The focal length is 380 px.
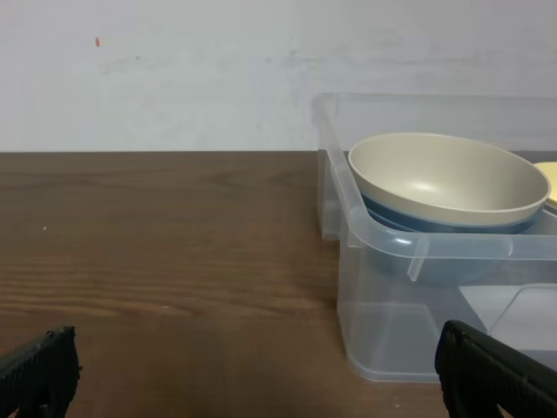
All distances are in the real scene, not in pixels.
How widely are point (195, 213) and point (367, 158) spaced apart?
0.207m

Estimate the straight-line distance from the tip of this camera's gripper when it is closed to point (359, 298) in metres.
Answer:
0.152

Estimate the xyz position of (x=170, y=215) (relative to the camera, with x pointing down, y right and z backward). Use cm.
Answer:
(0.8, -13.1, -44.4)

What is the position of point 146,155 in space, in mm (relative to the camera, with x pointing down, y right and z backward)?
(-87, -212, -590)

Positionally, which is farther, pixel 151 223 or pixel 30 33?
pixel 30 33

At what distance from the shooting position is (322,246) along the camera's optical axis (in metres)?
0.405

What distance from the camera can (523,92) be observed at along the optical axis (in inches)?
23.36

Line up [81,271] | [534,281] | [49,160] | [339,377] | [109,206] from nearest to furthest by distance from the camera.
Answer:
[534,281], [339,377], [81,271], [109,206], [49,160]

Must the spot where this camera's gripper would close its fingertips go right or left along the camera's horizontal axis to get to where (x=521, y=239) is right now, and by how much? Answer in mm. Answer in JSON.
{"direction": "right", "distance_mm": 127}

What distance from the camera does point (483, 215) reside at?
11.29 inches

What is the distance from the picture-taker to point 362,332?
24.8 cm

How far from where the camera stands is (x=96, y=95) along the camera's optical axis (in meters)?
0.549

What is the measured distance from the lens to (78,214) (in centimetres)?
43.8

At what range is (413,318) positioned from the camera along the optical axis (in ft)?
0.756

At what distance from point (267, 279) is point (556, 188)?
11.78 inches

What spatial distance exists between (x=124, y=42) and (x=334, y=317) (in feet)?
1.514

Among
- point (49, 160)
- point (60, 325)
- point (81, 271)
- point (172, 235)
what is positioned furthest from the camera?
point (49, 160)

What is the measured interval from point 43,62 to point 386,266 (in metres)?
0.564

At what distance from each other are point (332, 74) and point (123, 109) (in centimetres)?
32.1

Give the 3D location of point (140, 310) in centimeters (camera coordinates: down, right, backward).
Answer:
(8.7, -11.9, -31.5)

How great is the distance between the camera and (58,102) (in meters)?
0.550

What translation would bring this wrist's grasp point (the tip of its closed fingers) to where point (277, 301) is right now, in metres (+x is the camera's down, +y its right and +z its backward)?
(0.048, 0.007, -0.240)

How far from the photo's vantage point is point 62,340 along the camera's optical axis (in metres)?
0.089

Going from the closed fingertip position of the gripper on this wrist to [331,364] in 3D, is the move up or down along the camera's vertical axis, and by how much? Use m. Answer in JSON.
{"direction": "down", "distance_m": 0.081}

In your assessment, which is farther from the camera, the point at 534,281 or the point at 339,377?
the point at 339,377

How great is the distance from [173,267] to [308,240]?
14.5 centimetres

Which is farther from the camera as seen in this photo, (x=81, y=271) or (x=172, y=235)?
(x=172, y=235)
